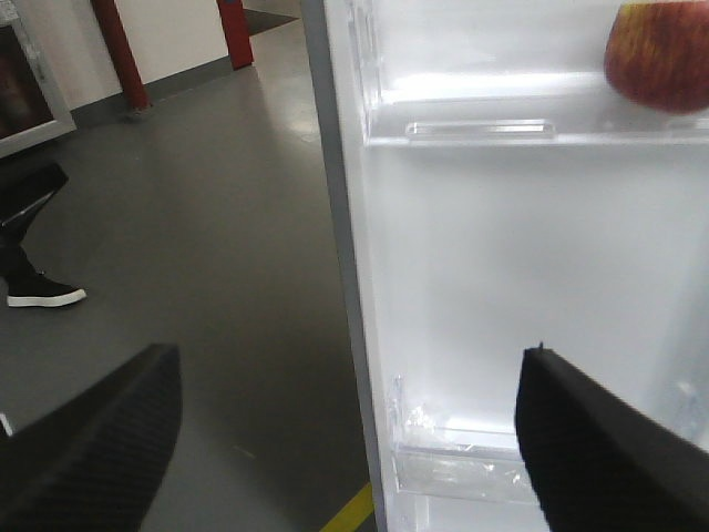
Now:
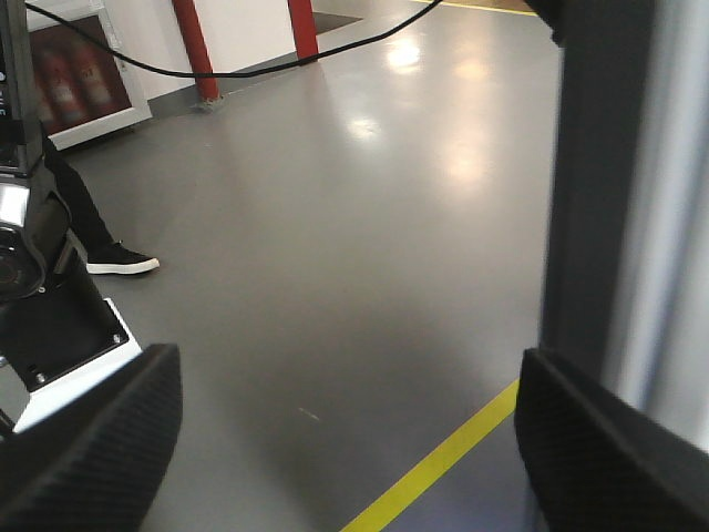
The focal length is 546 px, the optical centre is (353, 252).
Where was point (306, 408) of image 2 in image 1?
[239, 446]
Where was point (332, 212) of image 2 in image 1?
[267, 232]
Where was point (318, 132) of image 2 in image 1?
[252, 143]
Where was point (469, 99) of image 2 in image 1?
hidden
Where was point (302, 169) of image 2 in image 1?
[236, 184]
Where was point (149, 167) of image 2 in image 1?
[74, 185]
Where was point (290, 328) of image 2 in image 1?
[224, 360]
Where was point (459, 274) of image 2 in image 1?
hidden
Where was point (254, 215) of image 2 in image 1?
[186, 237]
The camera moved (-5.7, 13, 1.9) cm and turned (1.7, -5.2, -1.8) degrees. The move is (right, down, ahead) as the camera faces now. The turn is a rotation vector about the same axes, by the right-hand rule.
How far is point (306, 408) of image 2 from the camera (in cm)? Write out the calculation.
Same point in image 1: (239, 446)
Lens distortion: small
Corrected for the turn = (239, 446) rotated by (-1.7, 5.2, 1.8) degrees = (283, 458)
Shift in y = 458 − 408 = 50 px
Pixels from centre = 458 − 252 = 206 px
Depth = (focal length × move down − pixels from centre × move ahead) / shift = (546 × 13 − 206 × 1.9) / 50 = (7098 − 391.4) / 50 = 6706.6 / 50 = 134.1 cm
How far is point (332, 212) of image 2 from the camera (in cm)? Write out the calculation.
Same point in image 1: (267, 232)
Lens distortion: small
Corrected for the turn = (267, 232) rotated by (-1.7, 5.2, 1.8) degrees = (318, 246)
Shift in y = 246 − 212 = 34 px
Pixels from centre = 246 − 252 = -6 px
Depth = (focal length × move down − pixels from centre × move ahead) / shift = (546 × 13 − (-6) × 1.9) / 34 = (7098 − (-11.4)) / 34 = 7109.4 / 34 = 209.1 cm
